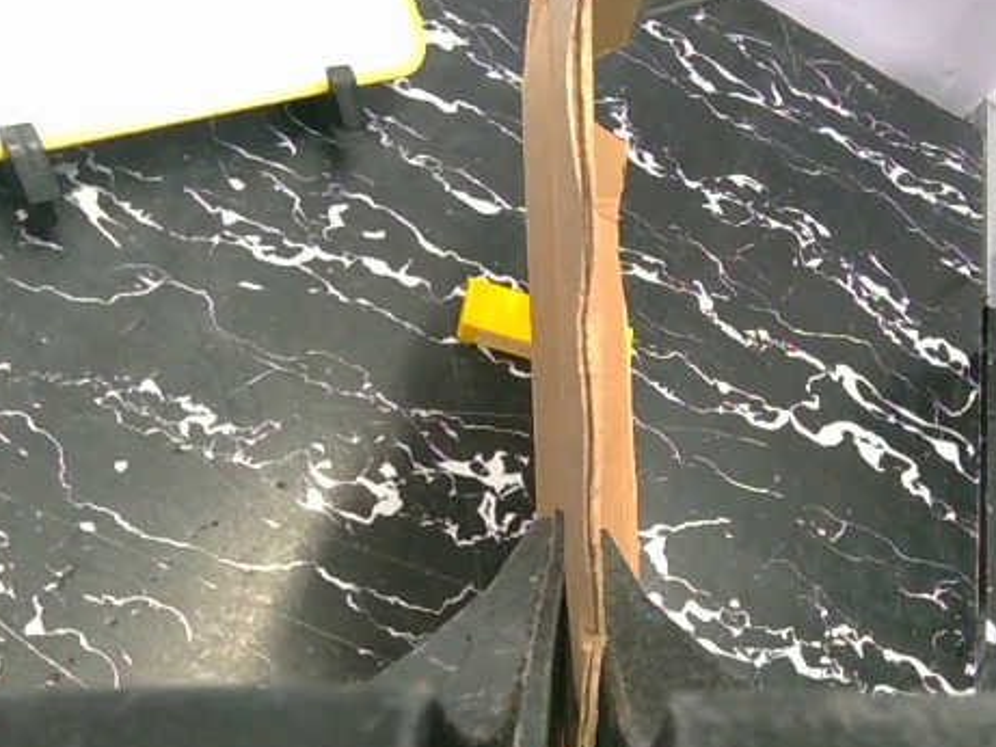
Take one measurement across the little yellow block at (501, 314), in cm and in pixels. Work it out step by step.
True size ~ 3.3 cm
Opposite edges: (491, 349), (509, 287)
Size in pixels = sqrt((509 - 491)**2 + (349 - 287)**2) = 65 px
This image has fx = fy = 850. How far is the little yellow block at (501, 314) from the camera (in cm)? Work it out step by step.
Distance = focal length * true size / size in pixels = 850 * 3.3 / 65 = 43.2 cm
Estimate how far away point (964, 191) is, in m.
0.658
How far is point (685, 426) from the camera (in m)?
0.445
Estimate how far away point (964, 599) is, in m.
0.465
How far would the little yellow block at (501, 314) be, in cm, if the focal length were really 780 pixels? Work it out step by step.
Distance = focal length * true size / size in pixels = 780 * 3.3 / 65 = 39.6 cm
